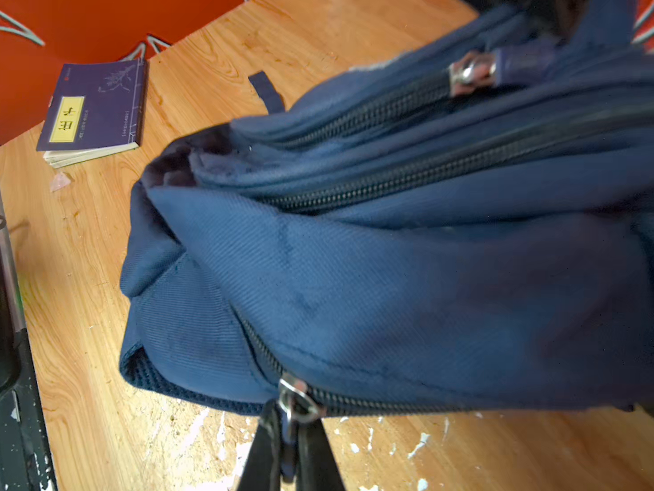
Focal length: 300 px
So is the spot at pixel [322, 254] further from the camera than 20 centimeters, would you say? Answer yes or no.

No.

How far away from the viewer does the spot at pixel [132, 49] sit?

50 centimeters.

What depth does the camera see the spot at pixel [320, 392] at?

9 centimeters.

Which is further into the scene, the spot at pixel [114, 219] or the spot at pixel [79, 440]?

The spot at pixel [114, 219].

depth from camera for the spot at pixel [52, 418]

25 centimeters.

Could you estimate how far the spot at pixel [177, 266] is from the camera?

13 centimeters.

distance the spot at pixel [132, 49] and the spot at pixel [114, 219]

35 centimeters.

